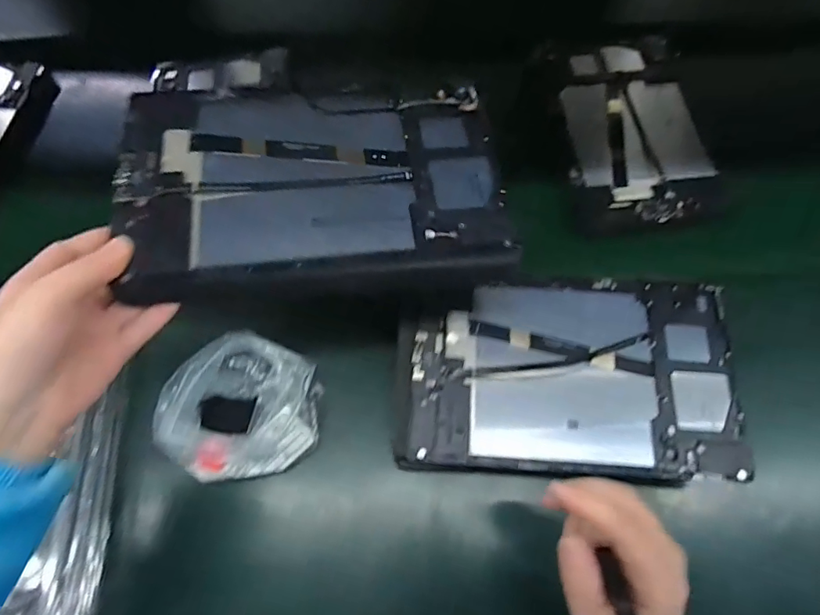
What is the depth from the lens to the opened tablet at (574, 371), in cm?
38.5
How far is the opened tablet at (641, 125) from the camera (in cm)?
52.2
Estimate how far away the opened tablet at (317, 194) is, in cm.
33.3
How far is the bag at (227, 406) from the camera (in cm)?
39.4
